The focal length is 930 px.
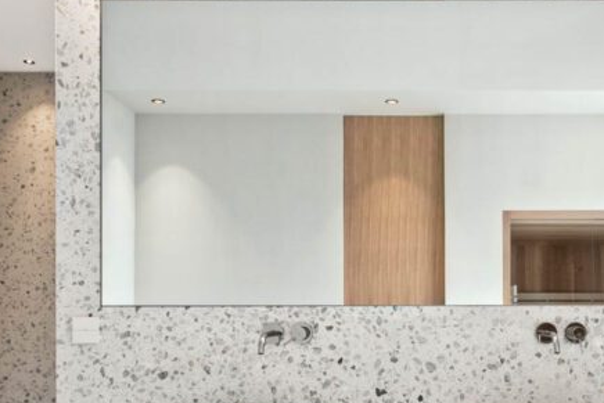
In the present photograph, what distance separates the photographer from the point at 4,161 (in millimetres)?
5355

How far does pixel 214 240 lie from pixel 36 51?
1879mm

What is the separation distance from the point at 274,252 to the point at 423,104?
0.80m

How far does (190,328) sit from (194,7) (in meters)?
1.23

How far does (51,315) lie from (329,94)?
2.37m

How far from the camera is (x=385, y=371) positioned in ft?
11.4

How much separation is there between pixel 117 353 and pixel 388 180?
1228mm

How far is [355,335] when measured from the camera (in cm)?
352

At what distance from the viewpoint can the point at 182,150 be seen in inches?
145

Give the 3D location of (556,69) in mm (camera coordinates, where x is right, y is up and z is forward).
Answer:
(972, 503, 3516)

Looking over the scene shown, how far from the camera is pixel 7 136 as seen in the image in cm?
537

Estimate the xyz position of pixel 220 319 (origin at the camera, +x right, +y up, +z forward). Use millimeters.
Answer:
(-307, -454, 3591)

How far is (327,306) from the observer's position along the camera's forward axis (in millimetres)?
3536

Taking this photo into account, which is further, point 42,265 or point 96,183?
point 42,265

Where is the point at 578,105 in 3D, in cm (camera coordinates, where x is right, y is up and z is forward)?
(106, 37, 350)

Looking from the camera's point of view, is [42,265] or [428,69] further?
[42,265]

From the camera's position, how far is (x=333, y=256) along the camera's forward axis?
3.55 metres

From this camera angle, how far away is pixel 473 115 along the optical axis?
3549 millimetres

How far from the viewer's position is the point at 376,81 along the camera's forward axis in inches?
142

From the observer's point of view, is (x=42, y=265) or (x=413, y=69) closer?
(x=413, y=69)

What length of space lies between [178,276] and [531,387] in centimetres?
142
